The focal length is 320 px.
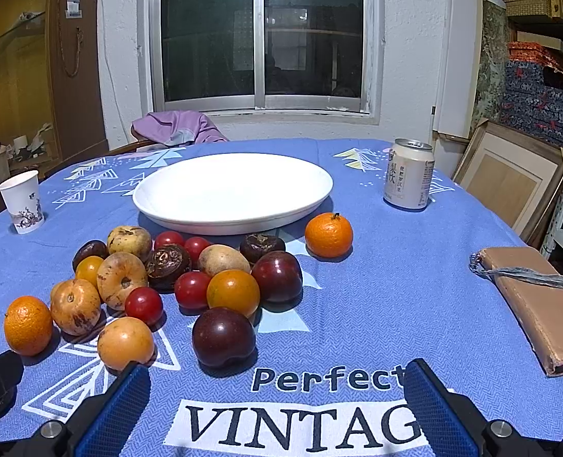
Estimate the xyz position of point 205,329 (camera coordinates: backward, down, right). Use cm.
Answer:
(-17.5, 5.8, -4.5)

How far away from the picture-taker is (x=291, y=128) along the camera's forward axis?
4.869 ft

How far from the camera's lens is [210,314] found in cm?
18.2

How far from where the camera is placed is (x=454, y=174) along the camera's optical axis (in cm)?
144.7

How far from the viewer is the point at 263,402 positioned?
0.159 metres

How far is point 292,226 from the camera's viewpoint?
1.179 feet

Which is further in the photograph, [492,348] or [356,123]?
[356,123]

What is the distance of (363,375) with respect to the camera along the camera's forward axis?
0.576 ft

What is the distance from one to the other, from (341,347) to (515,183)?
1246mm

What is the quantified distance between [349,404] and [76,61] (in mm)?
1567

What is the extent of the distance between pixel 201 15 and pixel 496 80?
152.7 centimetres

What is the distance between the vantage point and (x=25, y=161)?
112.1 cm

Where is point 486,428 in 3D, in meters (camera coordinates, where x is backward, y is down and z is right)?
(-0.057, 0.049, 0.054)

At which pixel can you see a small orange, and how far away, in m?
[329,235], 0.287 m

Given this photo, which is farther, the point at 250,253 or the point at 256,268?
the point at 250,253

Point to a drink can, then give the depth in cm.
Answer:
(408, 174), 38.6 cm

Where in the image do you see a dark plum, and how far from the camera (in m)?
[224, 337], 0.172 m

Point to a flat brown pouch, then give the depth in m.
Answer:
[543,304], 0.204 m

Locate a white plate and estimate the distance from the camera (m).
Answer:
(233,191), 0.439 m

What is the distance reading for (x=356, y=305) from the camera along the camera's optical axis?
23.8cm

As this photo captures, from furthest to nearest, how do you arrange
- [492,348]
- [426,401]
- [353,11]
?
1. [353,11]
2. [492,348]
3. [426,401]

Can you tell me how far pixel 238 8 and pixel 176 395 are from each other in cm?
168.6
